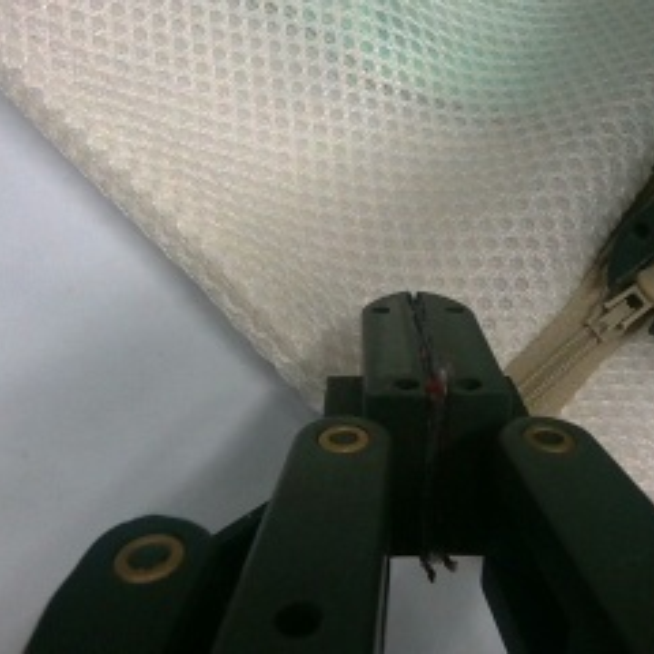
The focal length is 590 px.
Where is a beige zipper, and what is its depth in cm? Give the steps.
Position in the image: (600, 320)
Edges: (584, 282), (629, 333)
Size in pixels = √((629 - 584)² + (333 - 282)²) = 68 px
Physical size ≈ 1.4 cm
Distance from the camera = focal length · physical size / size in pixels = 590 · 1.4 / 68 = 12.1 cm
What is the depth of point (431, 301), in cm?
9.7
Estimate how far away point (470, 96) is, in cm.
14.1
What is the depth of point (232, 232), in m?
0.119
